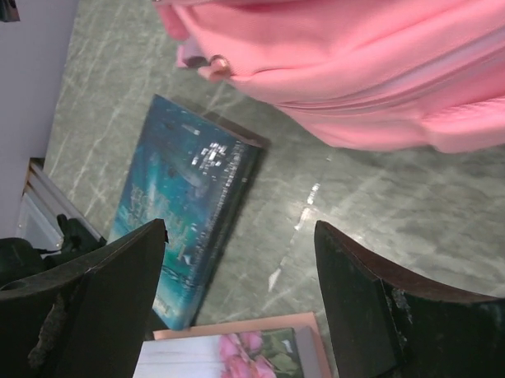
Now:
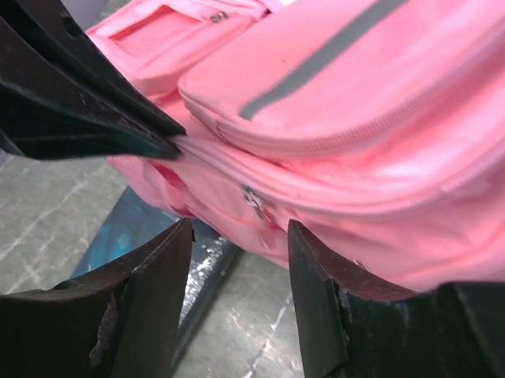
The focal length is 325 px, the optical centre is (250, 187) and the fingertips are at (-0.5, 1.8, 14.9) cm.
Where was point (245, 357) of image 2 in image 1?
[273, 257]
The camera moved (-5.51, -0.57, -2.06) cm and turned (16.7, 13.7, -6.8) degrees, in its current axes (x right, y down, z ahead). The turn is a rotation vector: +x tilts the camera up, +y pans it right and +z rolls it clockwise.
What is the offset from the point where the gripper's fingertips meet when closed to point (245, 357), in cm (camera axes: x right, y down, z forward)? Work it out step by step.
Match in image 1: (273, 257)
Lens distortion: small
With the camera's turn undone = (273, 257) rotated by (-16.7, -13.7, 6.8) degrees = (177, 366)
Disparity in x = 177 − 245 = -68 px
Pixels from centre = 177 − 250 = -73 px
Depth = (focal length × move right − pixels from centre × move ahead) / disparity = (325 × (-5.51) − (-73) × (-2.06)) / (-68) = (-1790.75 − 150.38) / (-68) = -1941.13 / (-68) = 28.5 cm
Right of the camera ≈ -0.5 cm
Down from the camera ≈ 15.1 cm
From the fingertips = (right, down, depth) − fingertips = (-0.5, 15.1, 28.5) − (-0.5, 1.8, 14.9) = (0.0, 13.3, 13.6) cm
Is that point where the fingertips would close? no
